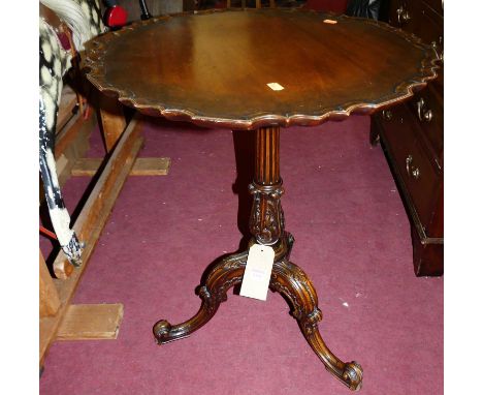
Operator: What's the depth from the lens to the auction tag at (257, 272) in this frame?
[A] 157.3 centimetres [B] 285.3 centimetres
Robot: [A] 157.3 centimetres
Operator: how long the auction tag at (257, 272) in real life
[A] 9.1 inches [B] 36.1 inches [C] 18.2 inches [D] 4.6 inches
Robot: [D] 4.6 inches
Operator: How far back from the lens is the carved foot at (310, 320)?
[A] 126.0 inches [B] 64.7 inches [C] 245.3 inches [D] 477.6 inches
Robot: [B] 64.7 inches
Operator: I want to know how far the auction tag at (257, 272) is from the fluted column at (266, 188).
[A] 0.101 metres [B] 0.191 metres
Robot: [B] 0.191 metres
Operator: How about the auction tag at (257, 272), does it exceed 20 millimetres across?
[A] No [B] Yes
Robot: [B] Yes
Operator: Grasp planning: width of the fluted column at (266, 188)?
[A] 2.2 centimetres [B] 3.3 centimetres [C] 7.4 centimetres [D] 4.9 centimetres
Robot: [C] 7.4 centimetres
